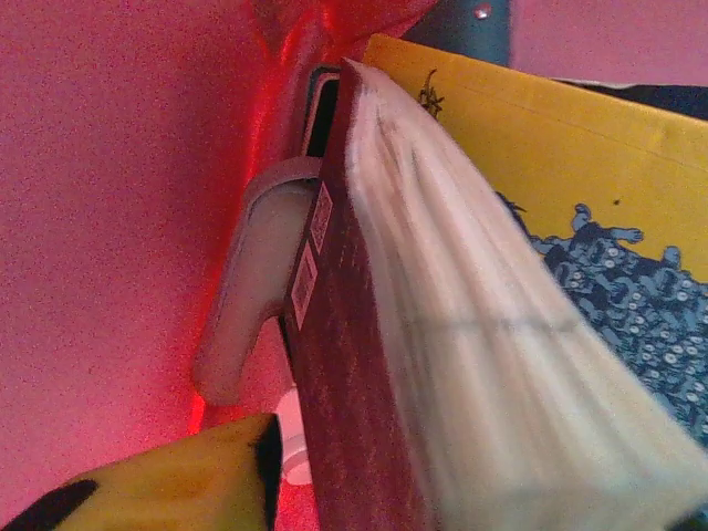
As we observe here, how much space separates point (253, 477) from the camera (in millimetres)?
72

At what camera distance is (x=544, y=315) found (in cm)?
8.4

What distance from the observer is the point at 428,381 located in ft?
0.292

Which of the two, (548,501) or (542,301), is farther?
(542,301)

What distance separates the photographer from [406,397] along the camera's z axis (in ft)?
0.305

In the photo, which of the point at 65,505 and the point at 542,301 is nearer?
the point at 65,505

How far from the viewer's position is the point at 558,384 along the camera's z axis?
2.99 inches

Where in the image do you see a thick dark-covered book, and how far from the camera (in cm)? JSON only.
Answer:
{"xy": [465, 332], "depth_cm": 8.6}

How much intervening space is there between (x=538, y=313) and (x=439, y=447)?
0.032 m

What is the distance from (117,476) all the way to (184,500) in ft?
0.039

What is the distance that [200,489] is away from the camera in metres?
0.068

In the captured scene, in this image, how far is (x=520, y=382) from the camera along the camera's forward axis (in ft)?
0.255

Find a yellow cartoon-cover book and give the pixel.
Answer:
(575, 144)

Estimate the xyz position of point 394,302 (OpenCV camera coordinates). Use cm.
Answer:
(0.9, 0.9, 10.3)

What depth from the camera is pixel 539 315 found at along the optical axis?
0.084 m

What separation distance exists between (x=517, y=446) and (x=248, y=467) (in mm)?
44

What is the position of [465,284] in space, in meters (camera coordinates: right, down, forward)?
(0.023, 0.004, 0.090)
